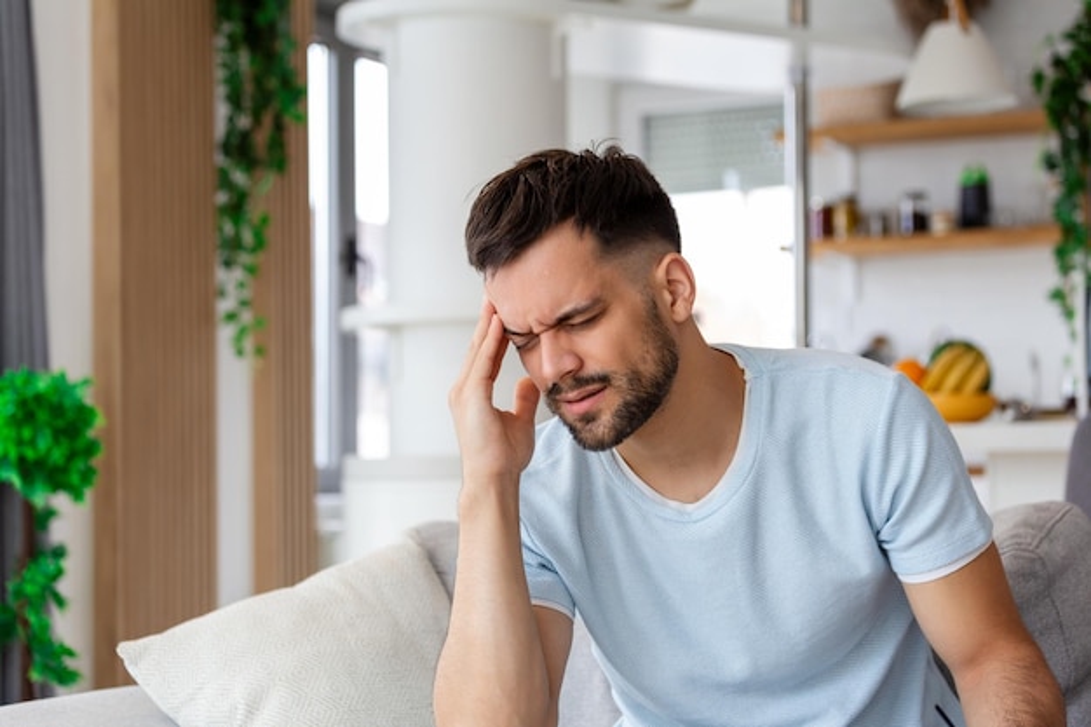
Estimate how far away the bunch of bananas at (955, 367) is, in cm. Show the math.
Edges: (923, 374), (991, 374)
Actual span ≈ 17.9 cm
Span in pixels = 991 - 923 = 68 px
Focal length ≈ 1610 px
Distance from the camera = focal length × actual span / span in pixels = 1610 × 17.9 / 68 = 423.8 cm
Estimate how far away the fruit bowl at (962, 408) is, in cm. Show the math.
Edges: (930, 400), (996, 401)
Actual span ≈ 17.4 cm
Span in pixels = √((996 - 930)² + (401 - 400)²) = 66 px
Distance from the camera = focal length × actual span / span in pixels = 1610 × 17.4 / 66 = 424.5 cm
